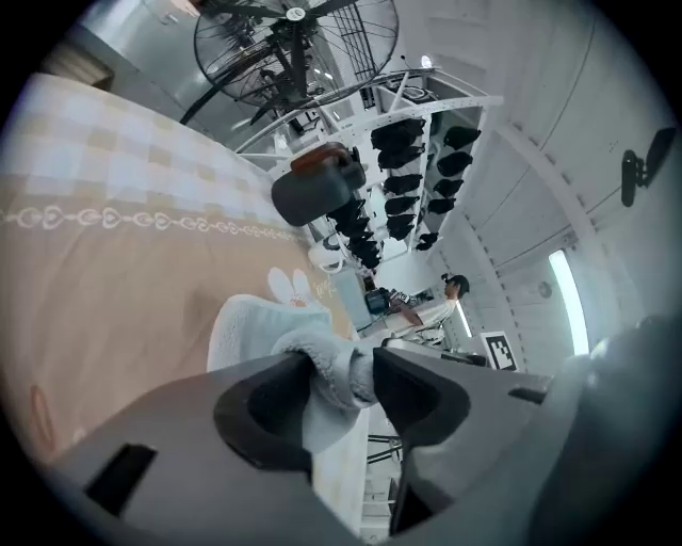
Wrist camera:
By my estimate, the surface at column 384, row 310 is 170 centimeters from the camera.
Measured from the camera, the farther of the surface at column 210, row 279 and the surface at column 364, row 224 is the surface at column 364, row 224.
Seen from the camera, the surface at column 277, row 278 lies at a depth of 26 centimeters.
Measured from the camera, the farther of the surface at column 253, row 289 and the surface at column 286, row 256 is the surface at column 286, row 256.
As the crow flies, the surface at column 364, row 224 to the surface at column 210, row 279 is 118 centimeters.
